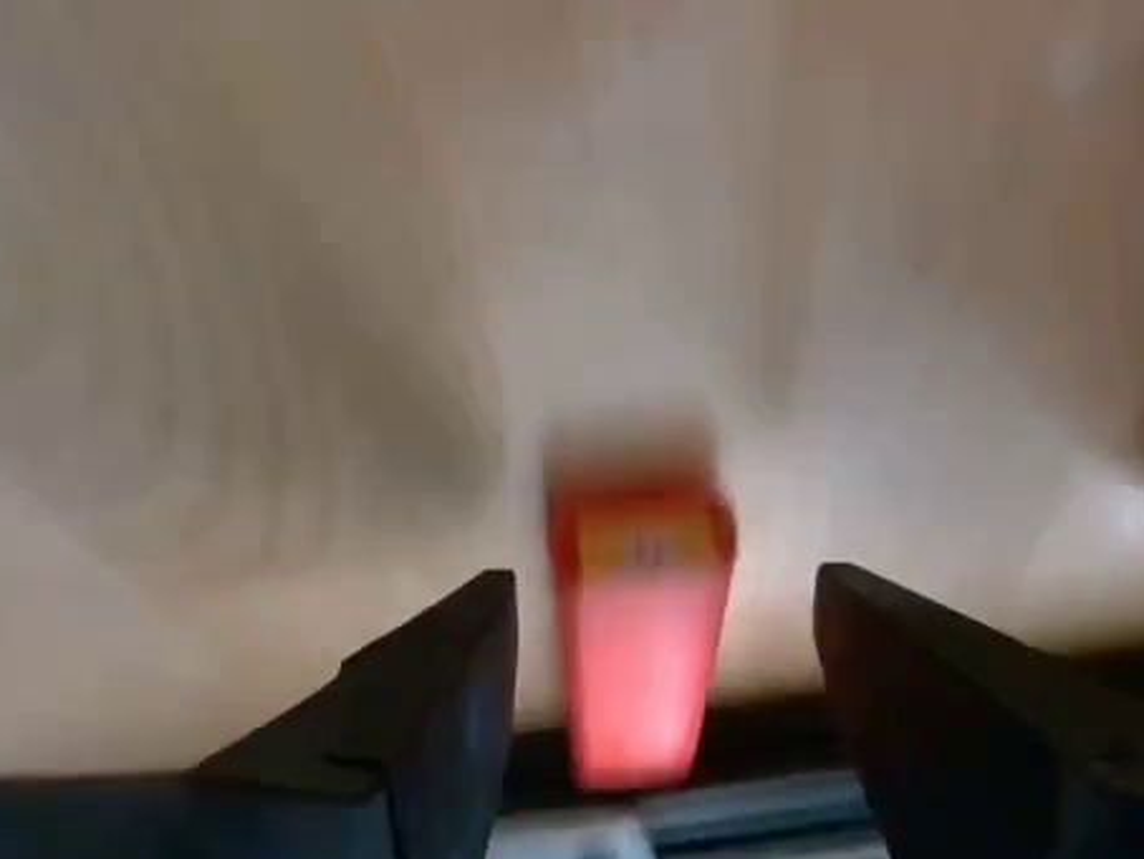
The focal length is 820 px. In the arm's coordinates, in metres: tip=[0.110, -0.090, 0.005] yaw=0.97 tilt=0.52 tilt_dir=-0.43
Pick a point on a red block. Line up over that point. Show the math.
Red block: pixel (637, 630)
Where the gripper would land: (667, 596)
Offset right in the picture ≈ -0.004 m
Offset up in the picture ≈ -0.005 m
Picture right, in the arm's axes = (cos(yaw), sin(yaw)) = (cos(0.97), sin(0.97)) = (0.565, 0.825)
Picture up, in the arm's axes = (-sin(yaw), cos(yaw)) = (-0.825, 0.565)
Move = offset right · picture right + offset up · picture up = -0.004 · (0.565, 0.825) + (-0.005) · (-0.825, 0.565) = (0.002, -0.006) m
New position = tip + move = (0.110, -0.090) + (0.002, -0.006) = (0.112, -0.096) m
Distance to move = √(0.002² + (-0.006)²) = 0.006 m
Lined up to begin with (within 0.02 m)? 0.006 < 0.02, so yes
